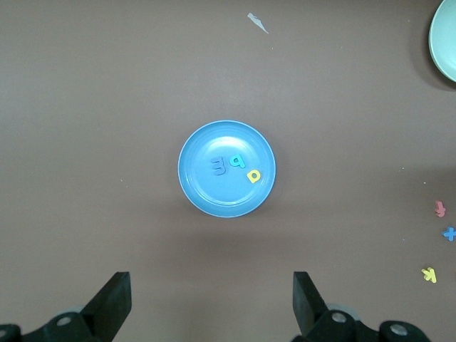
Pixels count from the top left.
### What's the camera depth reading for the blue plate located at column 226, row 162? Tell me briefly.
About 568 mm from the camera.

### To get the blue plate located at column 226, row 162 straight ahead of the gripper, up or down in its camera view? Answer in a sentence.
I'd say up.

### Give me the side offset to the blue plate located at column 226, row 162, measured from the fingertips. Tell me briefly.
3 mm right or so.

